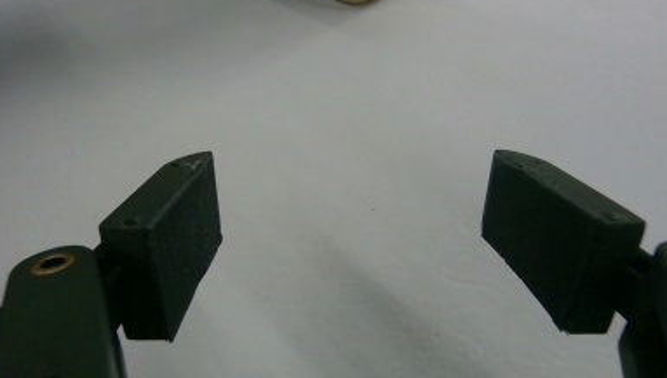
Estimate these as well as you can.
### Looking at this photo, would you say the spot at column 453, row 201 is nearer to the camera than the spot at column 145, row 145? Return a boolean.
True

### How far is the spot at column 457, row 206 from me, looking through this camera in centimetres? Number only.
17.5

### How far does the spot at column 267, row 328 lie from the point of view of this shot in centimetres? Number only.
14.4

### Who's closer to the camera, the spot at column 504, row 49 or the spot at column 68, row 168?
spot at column 68, row 168

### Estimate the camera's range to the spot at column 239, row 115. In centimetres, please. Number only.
21.5

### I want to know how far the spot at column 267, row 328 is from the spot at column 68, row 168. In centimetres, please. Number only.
14.0

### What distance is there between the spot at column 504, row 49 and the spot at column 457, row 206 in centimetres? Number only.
13.3

